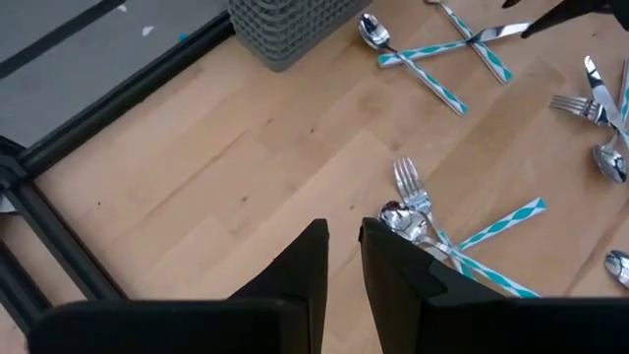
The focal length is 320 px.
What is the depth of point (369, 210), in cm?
35.1
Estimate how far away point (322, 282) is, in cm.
7.9
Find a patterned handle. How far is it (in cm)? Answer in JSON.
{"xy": [534, 207], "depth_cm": 35.2}
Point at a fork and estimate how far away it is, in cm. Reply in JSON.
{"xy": [411, 190], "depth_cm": 35.5}
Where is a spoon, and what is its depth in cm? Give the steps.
Location: (374, 33)
Opposite edges: (359, 19), (458, 114)
Size in the image = sqrt((458 - 359)**2 + (114 - 19)**2) = 137 px
True size ~ 17.2 cm
Distance from the camera = focal length * true size / size in the image = 320 * 17.2 / 137 = 40.2 cm
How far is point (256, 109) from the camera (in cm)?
37.9
